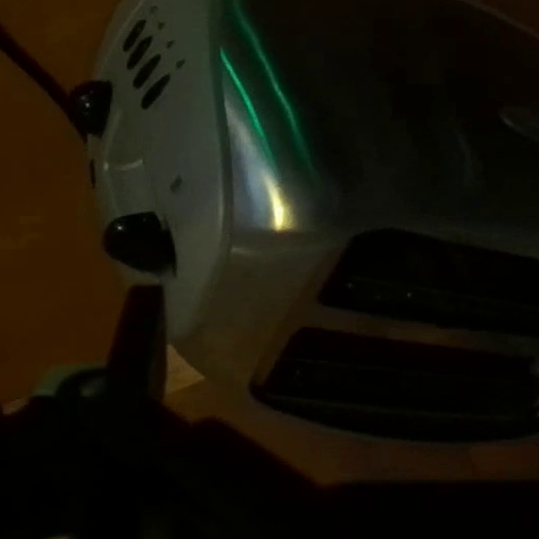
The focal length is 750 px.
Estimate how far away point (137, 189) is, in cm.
30.7
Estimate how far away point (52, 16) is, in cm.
36.2
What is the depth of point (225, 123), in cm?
25.6
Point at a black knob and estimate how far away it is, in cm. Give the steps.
Pixel: (92, 106)
Edges: (91, 80), (91, 136)
Size in the image = 136 - 80 = 56 px
Real size ≈ 2.4 cm
Depth = focal length × real size / size in the image = 750 × 2.4 / 56 = 32.1 cm
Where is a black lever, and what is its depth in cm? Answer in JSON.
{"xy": [137, 241], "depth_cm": 26.3}
